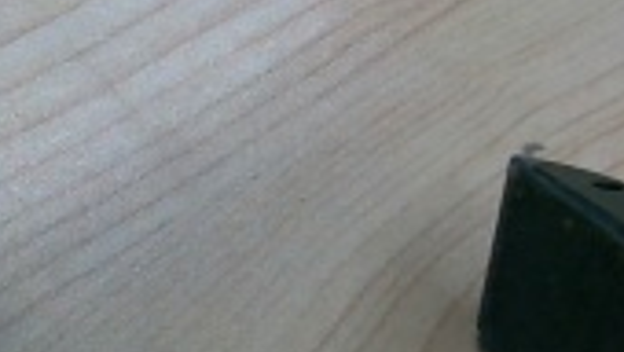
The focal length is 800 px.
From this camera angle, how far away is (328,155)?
12.1 cm

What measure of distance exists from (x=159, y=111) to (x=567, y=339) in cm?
6.3

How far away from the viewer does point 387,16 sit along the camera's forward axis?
5.34 inches

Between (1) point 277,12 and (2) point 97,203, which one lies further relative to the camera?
(1) point 277,12

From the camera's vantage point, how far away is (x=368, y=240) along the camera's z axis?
0.116 metres

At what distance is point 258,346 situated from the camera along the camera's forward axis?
106 mm

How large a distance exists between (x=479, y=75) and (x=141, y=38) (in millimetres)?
53

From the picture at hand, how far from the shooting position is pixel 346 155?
12.2 cm

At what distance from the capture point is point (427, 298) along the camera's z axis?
0.375 feet

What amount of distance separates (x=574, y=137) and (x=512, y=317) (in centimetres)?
4.1

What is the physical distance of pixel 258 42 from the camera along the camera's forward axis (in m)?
0.128

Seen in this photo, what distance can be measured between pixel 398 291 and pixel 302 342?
0.051ft

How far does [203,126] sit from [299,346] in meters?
0.036

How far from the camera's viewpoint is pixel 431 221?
120mm

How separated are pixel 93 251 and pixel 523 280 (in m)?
0.054

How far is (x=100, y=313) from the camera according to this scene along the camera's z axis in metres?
0.103

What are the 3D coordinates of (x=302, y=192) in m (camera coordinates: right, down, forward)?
(-0.002, 0.002, 0.118)

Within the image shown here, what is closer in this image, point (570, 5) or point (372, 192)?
point (372, 192)

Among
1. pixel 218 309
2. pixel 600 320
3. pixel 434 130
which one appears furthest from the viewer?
pixel 434 130

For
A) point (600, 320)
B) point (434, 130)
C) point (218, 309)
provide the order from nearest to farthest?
1. point (600, 320)
2. point (218, 309)
3. point (434, 130)

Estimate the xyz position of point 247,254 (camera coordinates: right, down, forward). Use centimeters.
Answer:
(-0.9, 1.1, 11.1)

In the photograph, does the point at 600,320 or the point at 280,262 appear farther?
the point at 280,262

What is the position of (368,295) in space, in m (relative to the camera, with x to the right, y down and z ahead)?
(0.007, 0.016, 0.113)
